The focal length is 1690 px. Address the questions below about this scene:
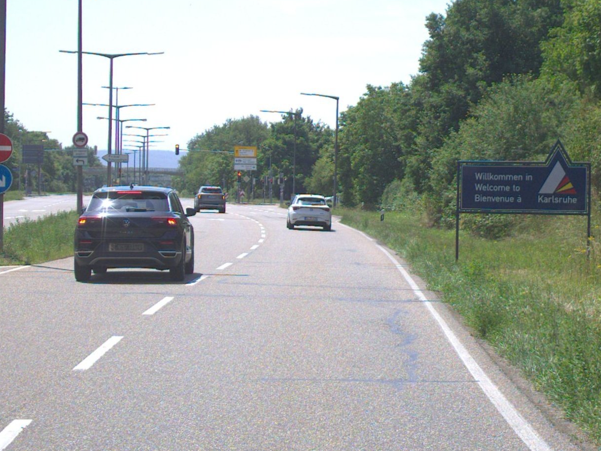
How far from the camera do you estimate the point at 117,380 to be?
13.2m

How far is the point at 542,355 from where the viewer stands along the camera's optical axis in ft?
48.2

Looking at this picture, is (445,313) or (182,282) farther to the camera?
(182,282)

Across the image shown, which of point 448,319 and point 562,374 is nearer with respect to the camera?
point 562,374

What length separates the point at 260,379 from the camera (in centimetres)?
1351

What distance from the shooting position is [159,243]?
26.1m

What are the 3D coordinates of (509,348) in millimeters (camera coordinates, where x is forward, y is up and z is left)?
(16212, -1172, -2002)

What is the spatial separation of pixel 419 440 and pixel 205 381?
3.29 metres

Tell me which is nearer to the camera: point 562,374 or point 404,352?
point 562,374

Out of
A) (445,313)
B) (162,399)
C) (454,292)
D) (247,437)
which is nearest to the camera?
(247,437)

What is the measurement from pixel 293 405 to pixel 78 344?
485cm

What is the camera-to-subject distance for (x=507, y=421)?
11.2 meters

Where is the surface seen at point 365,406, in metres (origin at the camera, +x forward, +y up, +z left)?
(11.75, -1.25, -0.45)

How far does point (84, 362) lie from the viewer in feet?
48.0

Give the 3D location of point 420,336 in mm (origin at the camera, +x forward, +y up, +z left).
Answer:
(17757, -1152, -1256)

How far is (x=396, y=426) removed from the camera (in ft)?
35.9

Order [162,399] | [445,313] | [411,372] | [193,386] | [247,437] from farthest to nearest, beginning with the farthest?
[445,313] > [411,372] > [193,386] > [162,399] > [247,437]

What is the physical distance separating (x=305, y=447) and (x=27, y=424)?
6.33 feet

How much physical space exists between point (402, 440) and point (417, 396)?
2.26 meters

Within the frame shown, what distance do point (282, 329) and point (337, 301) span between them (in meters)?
4.64

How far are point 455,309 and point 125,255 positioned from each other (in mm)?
6596

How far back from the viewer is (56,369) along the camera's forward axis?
45.9ft

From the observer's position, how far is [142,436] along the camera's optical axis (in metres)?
10.4
